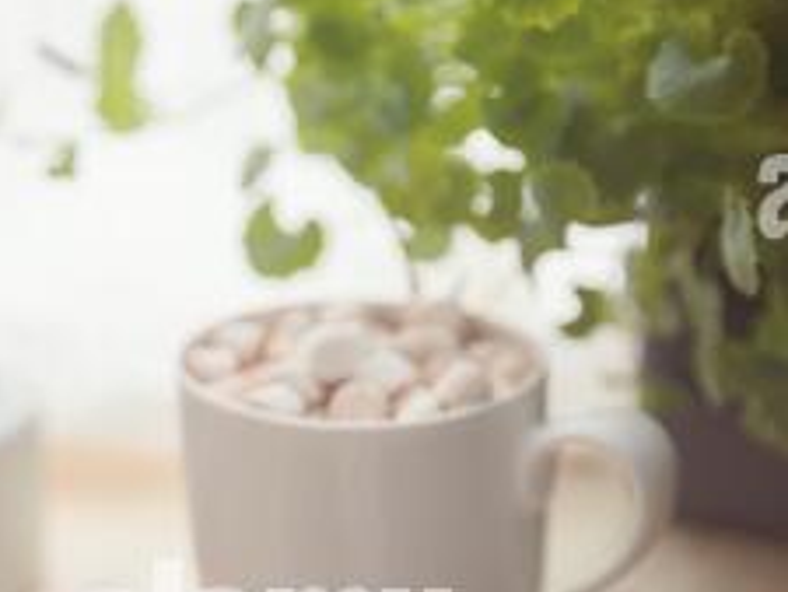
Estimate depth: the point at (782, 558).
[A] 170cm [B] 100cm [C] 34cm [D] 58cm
B
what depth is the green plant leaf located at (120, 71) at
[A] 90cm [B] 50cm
A
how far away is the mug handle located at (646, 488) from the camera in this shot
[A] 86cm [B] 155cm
A
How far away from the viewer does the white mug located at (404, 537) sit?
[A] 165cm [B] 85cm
B
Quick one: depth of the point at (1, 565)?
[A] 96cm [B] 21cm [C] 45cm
A
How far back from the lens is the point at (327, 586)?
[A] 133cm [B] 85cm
B
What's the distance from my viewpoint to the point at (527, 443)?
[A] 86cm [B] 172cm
A
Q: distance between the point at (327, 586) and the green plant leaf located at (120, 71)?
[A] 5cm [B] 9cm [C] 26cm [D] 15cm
D
